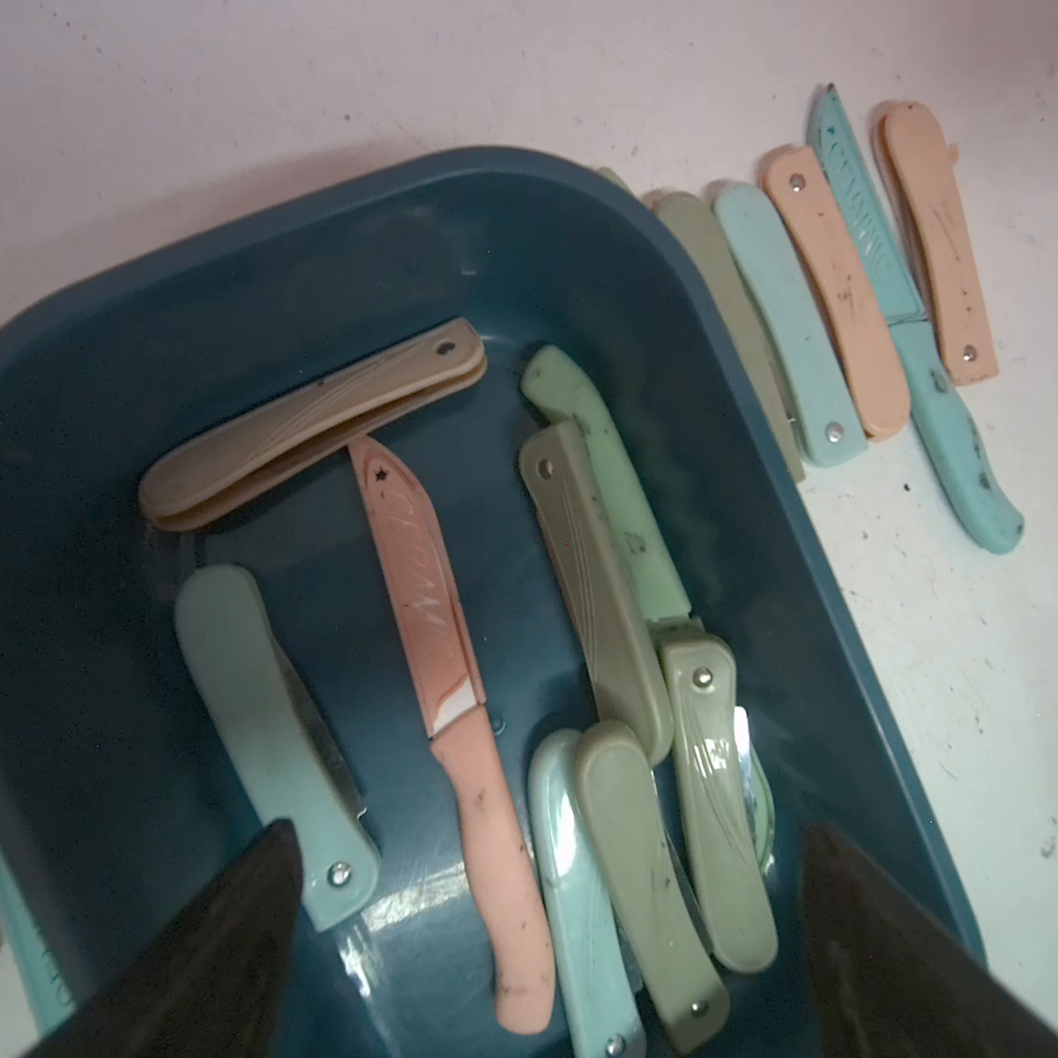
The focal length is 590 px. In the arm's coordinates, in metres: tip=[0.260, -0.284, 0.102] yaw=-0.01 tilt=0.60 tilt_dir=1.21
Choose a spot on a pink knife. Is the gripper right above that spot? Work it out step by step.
Pink knife: pixel (395, 501)
Where the gripper would land: (481, 736)
Error right in the picture ≈ -0.025 m
Error up in the picture ≈ 0.063 m
Picture right, in the arm's axes = (cos(yaw), sin(yaw)) = (cos(-0.01), sin(-0.01)) = (1.000, -0.010)
Picture up, in the arm's axes = (-sin(yaw), cos(yaw)) = (0.010, 1.000)
Move = error right · picture right + error up · picture up = -0.025 · (1.000, -0.010) + 0.063 · (0.010, 1.000) = (-0.024, 0.063) m
Target = tip + move = (0.260, -0.284) + (-0.024, 0.063) = (0.236, -0.221) m
Length of the move = √((-0.024)² + 0.063²) = 0.067 m
Lined up (within 0.02 m)? 0.067 ≥ 0.02, so no
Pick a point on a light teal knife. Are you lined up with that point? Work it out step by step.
Light teal knife: pixel (989, 516)
Where the gripper would land: (481, 736)
Error right in the picture ≈ 0.179 m
Error up in the picture ≈ 0.062 m
Picture right, in the arm's axes = (cos(yaw), sin(yaw)) = (cos(-0.01), sin(-0.01)) = (1.000, -0.010)
Picture up, in the arm's axes = (-sin(yaw), cos(yaw)) = (0.010, 1.000)
Move = error right · picture right + error up · picture up = 0.179 · (1.000, -0.010) + 0.062 · (0.010, 1.000) = (0.180, 0.060) m
Target = tip + move = (0.260, -0.284) + (0.180, 0.060) = (0.440, -0.224) m
Length of the move = √(0.180² + 0.060²) = 0.190 m
Lined up (within 0.02 m)? 0.190 ≥ 0.02, so no
